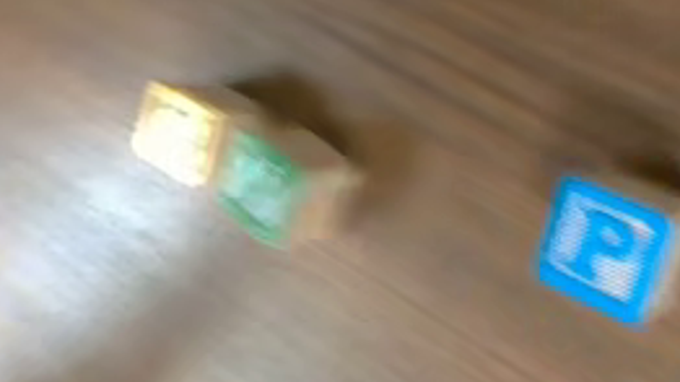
is the blue block at (608, 258) thinner than 8 cm across
Write 1 for yes and 0 for no.

1

